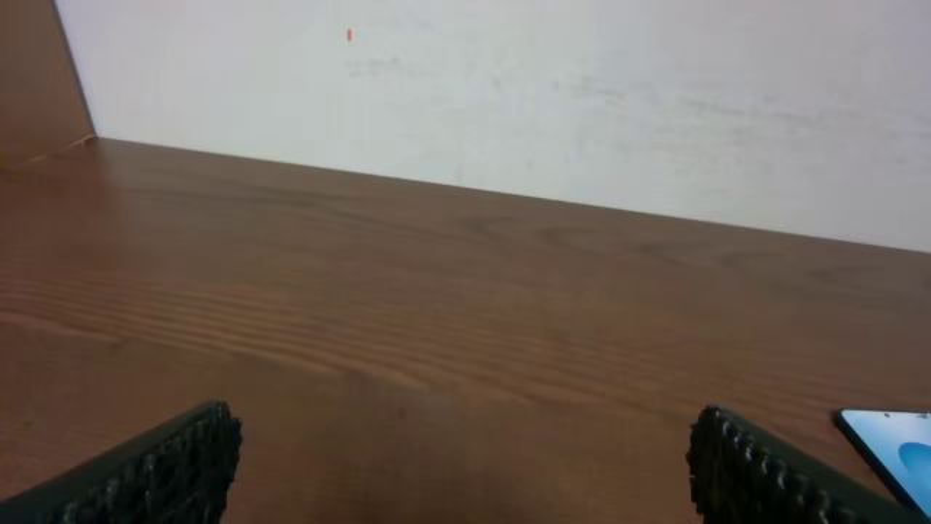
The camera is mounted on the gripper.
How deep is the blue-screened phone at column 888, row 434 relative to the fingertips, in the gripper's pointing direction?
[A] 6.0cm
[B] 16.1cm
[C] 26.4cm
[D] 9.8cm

B

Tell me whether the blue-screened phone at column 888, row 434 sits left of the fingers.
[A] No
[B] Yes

A

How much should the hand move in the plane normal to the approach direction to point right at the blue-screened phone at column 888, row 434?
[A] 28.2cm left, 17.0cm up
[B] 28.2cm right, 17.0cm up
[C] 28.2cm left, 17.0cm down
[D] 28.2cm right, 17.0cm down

D

